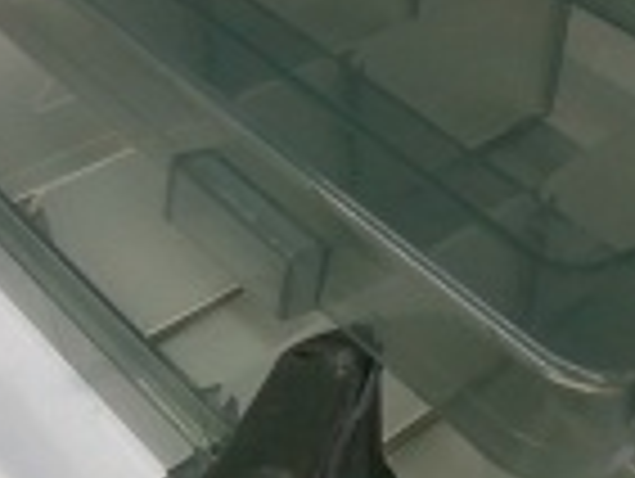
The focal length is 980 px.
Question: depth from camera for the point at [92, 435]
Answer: The depth is 17.7 centimeters.

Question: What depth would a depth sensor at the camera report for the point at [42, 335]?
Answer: 19.4 centimeters or so.

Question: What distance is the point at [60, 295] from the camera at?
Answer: About 15.5 centimeters.

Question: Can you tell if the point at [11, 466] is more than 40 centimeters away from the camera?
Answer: no

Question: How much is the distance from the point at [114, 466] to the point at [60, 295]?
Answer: About 3.5 centimeters.

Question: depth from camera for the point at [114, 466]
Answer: Around 17.2 centimeters.

